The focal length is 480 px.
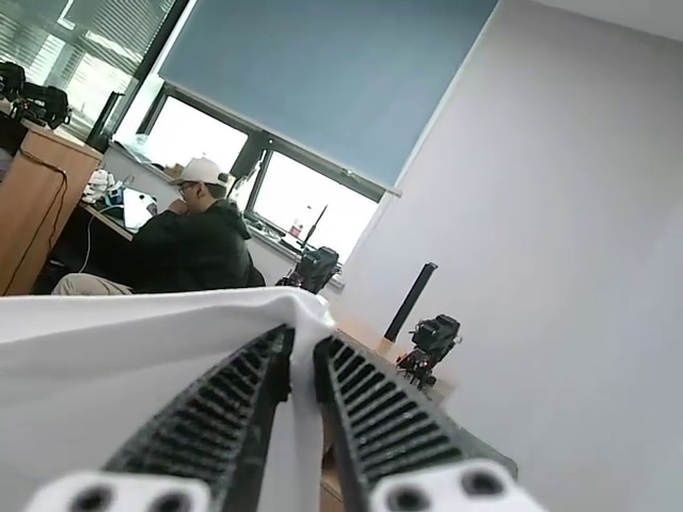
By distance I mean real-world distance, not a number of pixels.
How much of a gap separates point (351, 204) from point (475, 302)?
2.419ft

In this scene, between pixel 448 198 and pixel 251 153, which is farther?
pixel 251 153

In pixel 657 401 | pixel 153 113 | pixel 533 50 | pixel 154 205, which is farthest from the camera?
pixel 153 113

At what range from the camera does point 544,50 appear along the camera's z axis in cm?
202.0

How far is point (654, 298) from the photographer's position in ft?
5.95

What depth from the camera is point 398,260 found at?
2146 mm

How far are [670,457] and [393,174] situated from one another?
4.963 feet

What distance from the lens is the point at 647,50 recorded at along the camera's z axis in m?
1.90

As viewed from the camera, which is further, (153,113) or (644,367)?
(153,113)

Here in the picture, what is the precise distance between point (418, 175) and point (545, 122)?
1.805 ft

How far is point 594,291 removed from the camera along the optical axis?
188.0cm

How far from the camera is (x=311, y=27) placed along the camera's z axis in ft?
7.71

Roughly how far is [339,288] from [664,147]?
1400 mm

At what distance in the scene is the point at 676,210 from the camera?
5.966ft

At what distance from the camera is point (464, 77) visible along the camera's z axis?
2.12 m

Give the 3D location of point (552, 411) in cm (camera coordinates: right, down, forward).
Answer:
(83.8, 62.5, 188.6)

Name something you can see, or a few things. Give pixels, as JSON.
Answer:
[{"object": "shirt", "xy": [108, 364]}]

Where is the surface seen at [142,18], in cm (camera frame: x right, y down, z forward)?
(-95.6, -114.5, 240.6)
